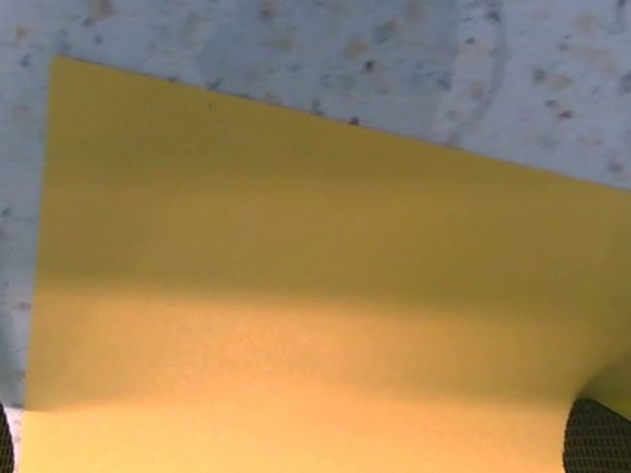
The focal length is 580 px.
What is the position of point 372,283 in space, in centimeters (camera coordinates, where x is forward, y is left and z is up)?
(8.8, -0.8, -0.7)

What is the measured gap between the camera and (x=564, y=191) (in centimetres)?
8.2

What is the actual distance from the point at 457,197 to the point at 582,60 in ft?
0.077

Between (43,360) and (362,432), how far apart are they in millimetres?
54

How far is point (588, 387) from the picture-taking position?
3.68 inches

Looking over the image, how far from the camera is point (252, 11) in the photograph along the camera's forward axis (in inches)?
2.93

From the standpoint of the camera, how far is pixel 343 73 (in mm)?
77

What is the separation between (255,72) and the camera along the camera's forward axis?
0.077 metres

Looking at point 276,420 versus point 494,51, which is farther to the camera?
point 276,420

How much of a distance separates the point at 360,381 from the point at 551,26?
5.8cm

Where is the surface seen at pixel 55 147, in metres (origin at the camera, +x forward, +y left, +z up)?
(0.082, 0.038, 0.013)

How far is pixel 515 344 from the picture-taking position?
0.091m

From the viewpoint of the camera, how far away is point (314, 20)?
0.245 feet

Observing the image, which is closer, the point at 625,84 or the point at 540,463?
the point at 625,84

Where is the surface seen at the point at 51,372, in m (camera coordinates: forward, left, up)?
(0.096, 0.045, -0.023)

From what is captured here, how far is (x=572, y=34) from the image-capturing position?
74 mm

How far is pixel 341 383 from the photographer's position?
95mm

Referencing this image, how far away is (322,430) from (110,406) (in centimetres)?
3.6

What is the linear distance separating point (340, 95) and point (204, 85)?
0.061 feet

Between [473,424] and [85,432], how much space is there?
0.216 ft
